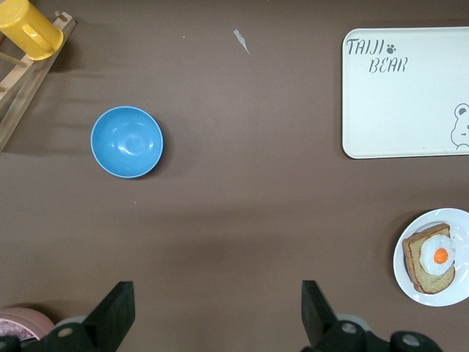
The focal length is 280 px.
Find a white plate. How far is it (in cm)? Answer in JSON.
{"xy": [456, 218], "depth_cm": 61.4}
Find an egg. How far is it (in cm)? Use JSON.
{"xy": [438, 248], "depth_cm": 60.7}
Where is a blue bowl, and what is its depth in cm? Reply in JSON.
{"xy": [126, 135], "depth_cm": 56.8}
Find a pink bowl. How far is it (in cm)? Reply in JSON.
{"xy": [26, 318], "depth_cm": 54.7}
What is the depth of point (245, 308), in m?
0.635
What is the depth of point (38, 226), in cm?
59.3
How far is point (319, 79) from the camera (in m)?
0.591
